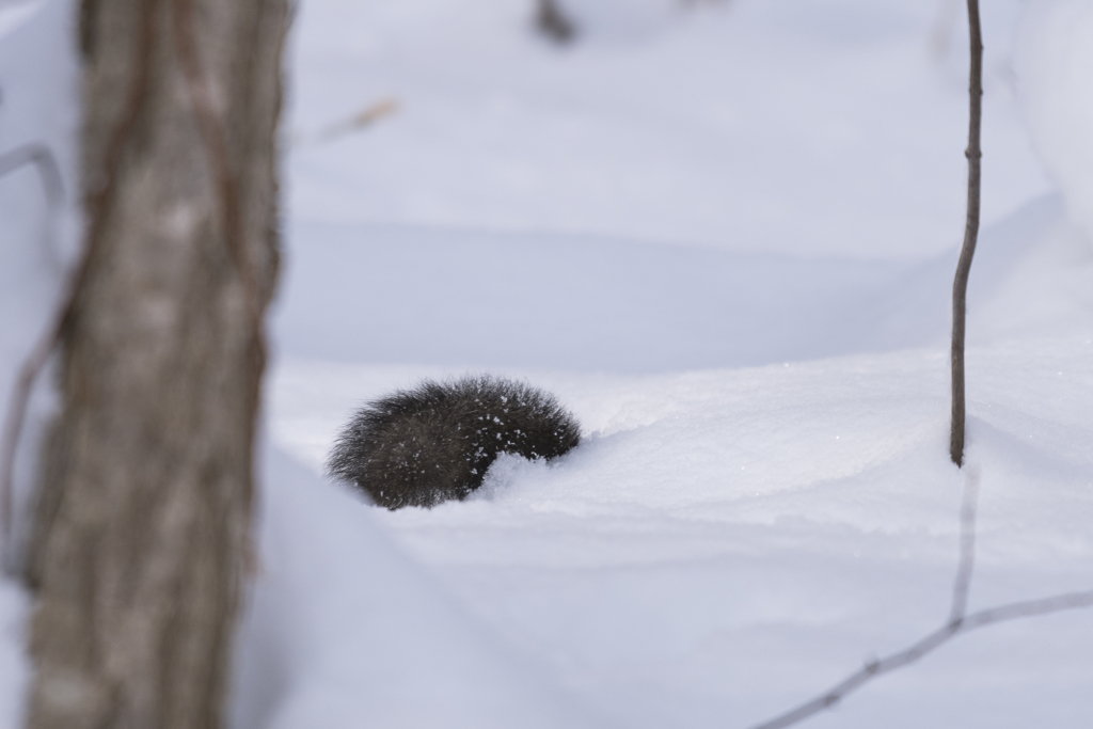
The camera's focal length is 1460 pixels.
**Question:** gripper aperture needed for the bare twig located at <354, 122>? Answer in a sentence.
**Answer:** It measures about 11 millimetres.

**Question:** Estimate the distance from the camera to the bare twig located at <354, 122>. Tell me briefly.
**Answer:** Around 1083 millimetres.

